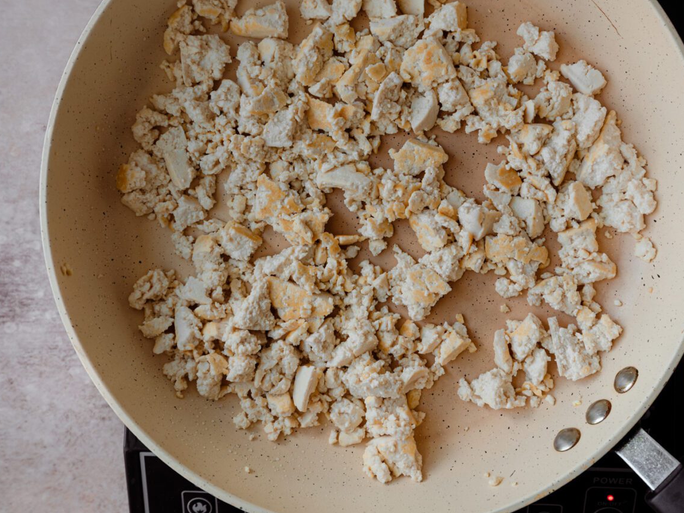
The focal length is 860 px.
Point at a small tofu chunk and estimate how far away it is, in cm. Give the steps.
Pixel: (602, 155)
Endpoints: (589, 187), (614, 111)
Apparent size = √((614 - 589)² + (187 - 111)²) = 80 px
True size ≈ 3.5 cm
Distance = focal length × true size / apparent size = 860 × 3.5 / 80 = 37.6 cm
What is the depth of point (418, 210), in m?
0.375
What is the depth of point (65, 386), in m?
0.393
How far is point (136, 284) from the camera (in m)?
0.372
